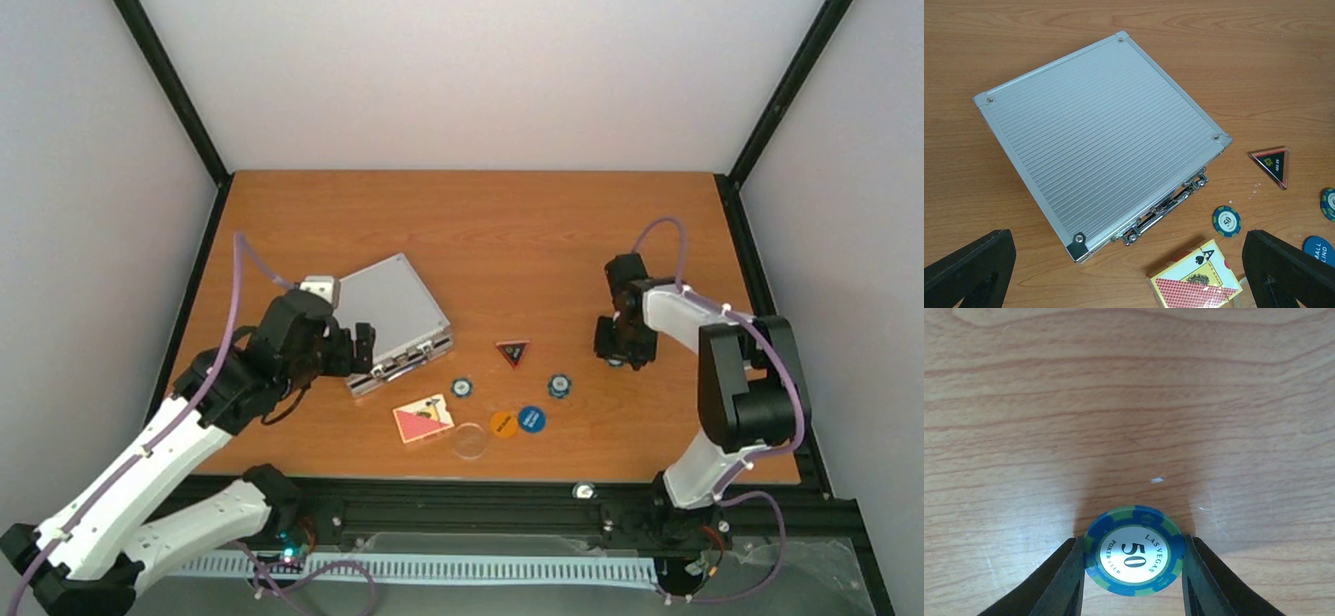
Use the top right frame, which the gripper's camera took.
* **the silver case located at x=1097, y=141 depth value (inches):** 10
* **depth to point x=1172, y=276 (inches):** 11
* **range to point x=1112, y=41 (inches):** 12
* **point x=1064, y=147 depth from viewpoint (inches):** 10
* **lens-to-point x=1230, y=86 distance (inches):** 16
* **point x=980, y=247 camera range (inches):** 3
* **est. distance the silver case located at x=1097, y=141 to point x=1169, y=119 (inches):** 3
